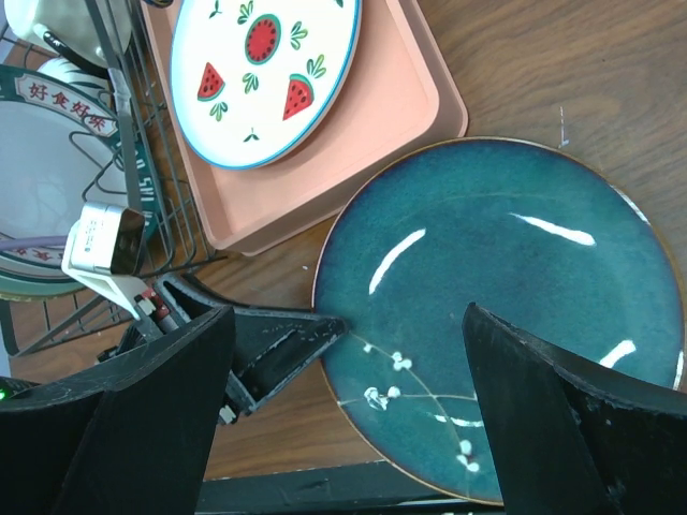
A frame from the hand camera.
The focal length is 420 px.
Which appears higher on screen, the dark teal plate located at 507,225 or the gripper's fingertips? The dark teal plate located at 507,225.
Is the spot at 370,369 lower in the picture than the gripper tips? Yes.
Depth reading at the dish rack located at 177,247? ~0.445 metres.
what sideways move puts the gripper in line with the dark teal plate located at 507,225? Right 0.096 metres.
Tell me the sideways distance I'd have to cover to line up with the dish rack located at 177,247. Left 0.183 metres.
